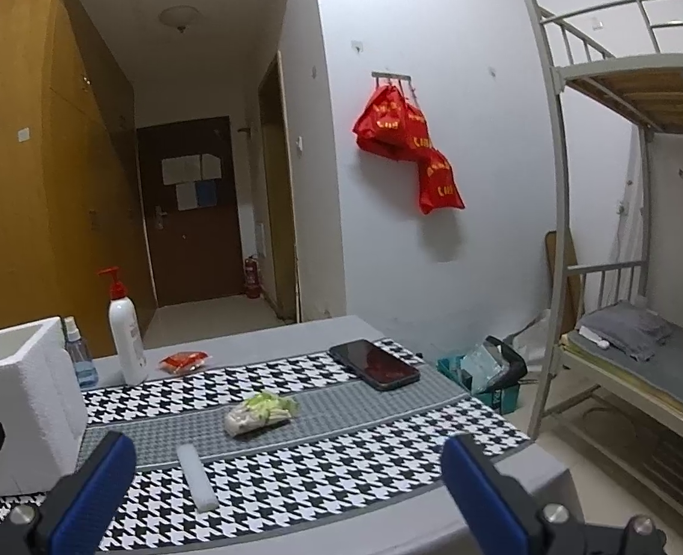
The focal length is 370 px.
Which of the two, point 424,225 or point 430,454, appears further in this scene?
point 424,225

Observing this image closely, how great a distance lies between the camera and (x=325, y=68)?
4.781 feet

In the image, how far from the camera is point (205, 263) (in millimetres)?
3914

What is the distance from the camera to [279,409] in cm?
42.7

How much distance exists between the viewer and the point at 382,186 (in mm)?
1605

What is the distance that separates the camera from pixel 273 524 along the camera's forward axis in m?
0.267

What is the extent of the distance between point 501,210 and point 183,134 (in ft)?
10.841

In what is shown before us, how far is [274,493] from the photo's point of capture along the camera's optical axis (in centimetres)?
30.7

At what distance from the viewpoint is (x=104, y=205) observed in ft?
7.014

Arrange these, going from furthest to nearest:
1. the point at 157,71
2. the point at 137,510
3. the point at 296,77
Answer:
1. the point at 157,71
2. the point at 296,77
3. the point at 137,510

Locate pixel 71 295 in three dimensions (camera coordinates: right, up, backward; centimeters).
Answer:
(-126.3, -4.5, -140.0)

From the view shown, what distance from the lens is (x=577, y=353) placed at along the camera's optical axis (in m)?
1.195

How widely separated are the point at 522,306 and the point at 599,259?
0.634 meters

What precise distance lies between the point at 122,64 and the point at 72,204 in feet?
6.870

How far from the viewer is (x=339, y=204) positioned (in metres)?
1.566

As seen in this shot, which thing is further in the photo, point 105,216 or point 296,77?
point 105,216

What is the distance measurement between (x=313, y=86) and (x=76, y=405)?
168.7cm

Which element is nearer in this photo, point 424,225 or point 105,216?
point 424,225

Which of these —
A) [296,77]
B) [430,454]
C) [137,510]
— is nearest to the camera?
[137,510]

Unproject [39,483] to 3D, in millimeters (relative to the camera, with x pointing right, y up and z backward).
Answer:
(-326, -217, -252)

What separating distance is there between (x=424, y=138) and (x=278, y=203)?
1.709m

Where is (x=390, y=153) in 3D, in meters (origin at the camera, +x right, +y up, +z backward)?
(0.222, 0.541, -1.531)

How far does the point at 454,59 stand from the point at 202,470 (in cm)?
203.0
